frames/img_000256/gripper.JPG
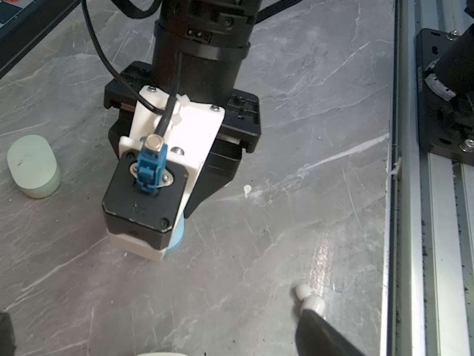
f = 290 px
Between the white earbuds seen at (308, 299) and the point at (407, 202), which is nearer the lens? the white earbuds seen at (308, 299)
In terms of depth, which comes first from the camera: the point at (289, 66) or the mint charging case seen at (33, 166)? That would be the mint charging case seen at (33, 166).
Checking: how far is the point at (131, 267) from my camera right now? I'd say 23.7 centimeters.
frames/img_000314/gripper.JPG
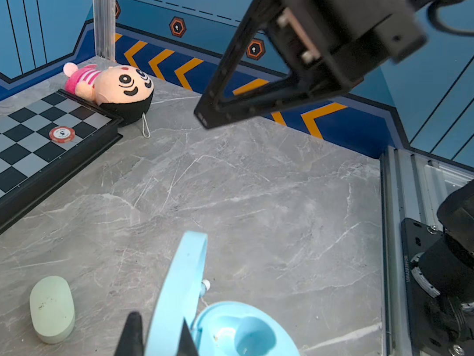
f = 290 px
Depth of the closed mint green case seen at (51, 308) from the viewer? Estimated at 26.0 centimeters.
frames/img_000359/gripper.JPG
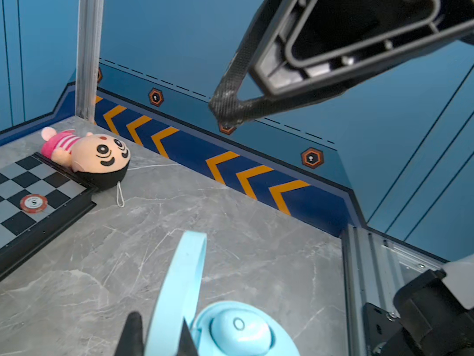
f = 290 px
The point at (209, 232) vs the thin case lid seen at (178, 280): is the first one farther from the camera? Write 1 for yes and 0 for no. 1
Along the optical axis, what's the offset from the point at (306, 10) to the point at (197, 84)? by 58.0 centimeters
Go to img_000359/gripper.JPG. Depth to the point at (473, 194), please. Close to 67.8 centimeters.
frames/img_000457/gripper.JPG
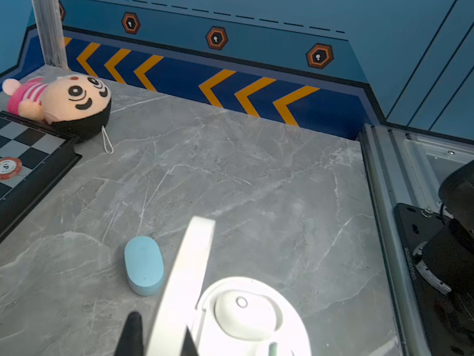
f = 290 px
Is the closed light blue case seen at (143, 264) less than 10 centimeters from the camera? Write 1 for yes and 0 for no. 0
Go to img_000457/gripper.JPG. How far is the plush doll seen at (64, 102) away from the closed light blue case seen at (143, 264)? Approximately 25.8 centimeters.
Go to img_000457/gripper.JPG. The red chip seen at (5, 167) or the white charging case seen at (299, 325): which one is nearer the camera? The white charging case, it seems.
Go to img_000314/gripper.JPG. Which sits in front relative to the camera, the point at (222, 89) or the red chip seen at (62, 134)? Closer: the point at (222, 89)
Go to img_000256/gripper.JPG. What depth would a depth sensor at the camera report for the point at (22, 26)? Around 30.4 centimeters.
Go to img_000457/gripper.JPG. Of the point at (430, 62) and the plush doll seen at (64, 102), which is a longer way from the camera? I'd go with the point at (430, 62).
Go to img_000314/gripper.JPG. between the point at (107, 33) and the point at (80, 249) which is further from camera My answer is the point at (107, 33).
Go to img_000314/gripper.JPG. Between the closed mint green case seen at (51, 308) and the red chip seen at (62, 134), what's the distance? 25.9 centimeters
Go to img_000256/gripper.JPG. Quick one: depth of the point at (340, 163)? Approximately 33.8 centimeters.
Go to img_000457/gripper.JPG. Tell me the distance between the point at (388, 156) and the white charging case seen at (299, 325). Around 54.3 centimeters.
